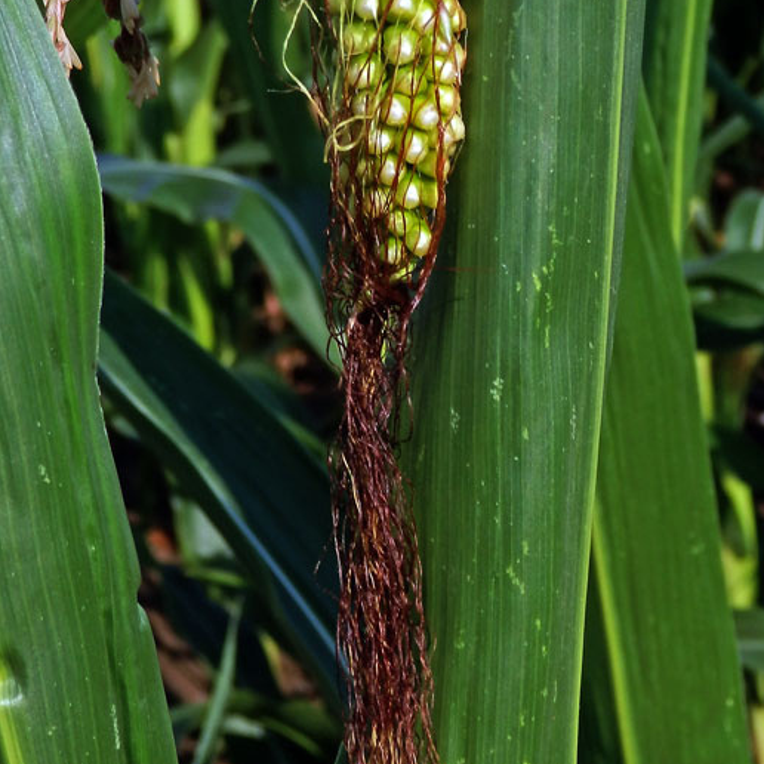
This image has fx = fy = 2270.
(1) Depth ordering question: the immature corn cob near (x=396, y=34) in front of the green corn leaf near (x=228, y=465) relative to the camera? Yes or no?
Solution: yes
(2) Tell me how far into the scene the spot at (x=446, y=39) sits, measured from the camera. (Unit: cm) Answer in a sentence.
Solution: The distance from the camera to the spot at (x=446, y=39) is 37.7 cm.
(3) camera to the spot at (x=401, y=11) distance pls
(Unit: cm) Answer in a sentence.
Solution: The spot at (x=401, y=11) appears at a camera distance of 37.3 cm.
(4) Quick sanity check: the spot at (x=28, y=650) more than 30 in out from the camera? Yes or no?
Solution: no
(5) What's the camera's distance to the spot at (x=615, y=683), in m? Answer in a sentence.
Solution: In camera coordinates, the spot at (x=615, y=683) has a depth of 0.498 m.
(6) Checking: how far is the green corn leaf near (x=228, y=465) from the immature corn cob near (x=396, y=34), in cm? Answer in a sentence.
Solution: As the crow flies, the green corn leaf near (x=228, y=465) to the immature corn cob near (x=396, y=34) is 21.2 cm.
